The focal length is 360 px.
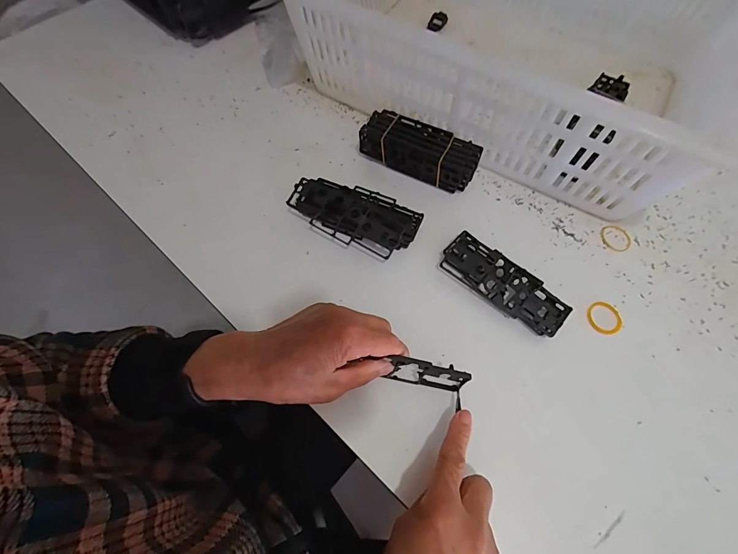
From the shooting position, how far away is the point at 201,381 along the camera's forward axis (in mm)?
257

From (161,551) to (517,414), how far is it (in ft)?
0.908

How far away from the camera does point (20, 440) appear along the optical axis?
19.3 cm

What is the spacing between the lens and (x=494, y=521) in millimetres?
281

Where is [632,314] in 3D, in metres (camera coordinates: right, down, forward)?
(0.256, 0.036, 0.352)

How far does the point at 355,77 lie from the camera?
0.420 metres

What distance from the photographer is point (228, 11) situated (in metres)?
0.520

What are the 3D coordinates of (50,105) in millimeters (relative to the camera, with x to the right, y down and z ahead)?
(-406, -218, 461)

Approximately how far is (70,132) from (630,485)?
2.277ft

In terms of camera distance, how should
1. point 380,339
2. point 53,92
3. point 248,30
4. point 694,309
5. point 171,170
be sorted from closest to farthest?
point 380,339 < point 694,309 < point 171,170 < point 53,92 < point 248,30

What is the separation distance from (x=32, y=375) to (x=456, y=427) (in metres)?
0.313

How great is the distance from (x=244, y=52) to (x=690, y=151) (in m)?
0.555

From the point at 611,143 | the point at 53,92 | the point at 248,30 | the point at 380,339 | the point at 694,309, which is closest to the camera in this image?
the point at 380,339

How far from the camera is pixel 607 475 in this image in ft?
0.956

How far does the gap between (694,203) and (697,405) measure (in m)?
0.233

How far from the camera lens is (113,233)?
0.517 m

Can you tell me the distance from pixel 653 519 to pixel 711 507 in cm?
4.9

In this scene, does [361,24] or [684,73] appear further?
[684,73]

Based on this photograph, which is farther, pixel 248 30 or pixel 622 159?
pixel 248 30

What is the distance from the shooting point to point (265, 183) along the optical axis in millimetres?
413

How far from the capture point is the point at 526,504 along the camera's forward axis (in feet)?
0.940

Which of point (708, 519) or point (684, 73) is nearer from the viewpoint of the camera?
point (708, 519)

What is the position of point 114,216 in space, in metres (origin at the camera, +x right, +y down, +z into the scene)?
(-0.353, -0.085, 0.503)
